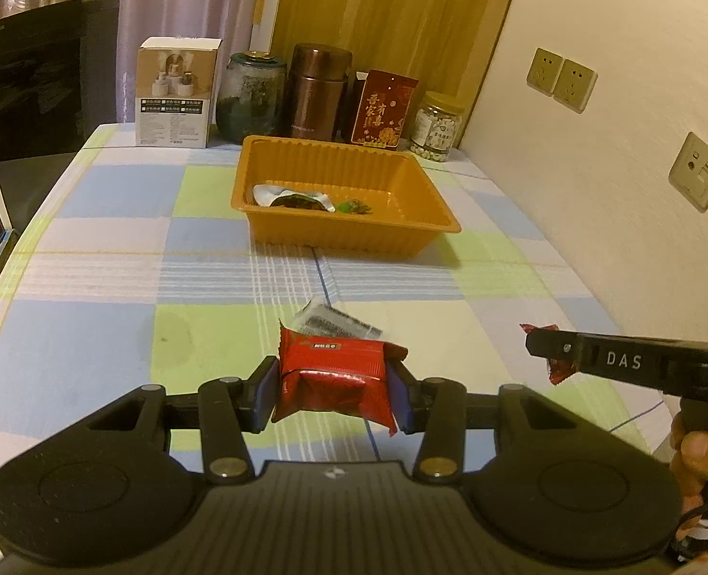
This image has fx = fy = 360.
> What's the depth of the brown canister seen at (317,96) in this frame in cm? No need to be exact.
approx. 58 cm
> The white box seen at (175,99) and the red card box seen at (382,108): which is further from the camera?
the red card box
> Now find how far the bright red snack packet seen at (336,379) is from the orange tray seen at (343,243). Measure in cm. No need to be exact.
approx. 31 cm
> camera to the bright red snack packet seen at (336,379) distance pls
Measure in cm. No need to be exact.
approx. 14 cm
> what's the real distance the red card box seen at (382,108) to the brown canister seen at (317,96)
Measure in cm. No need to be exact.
approx. 13 cm
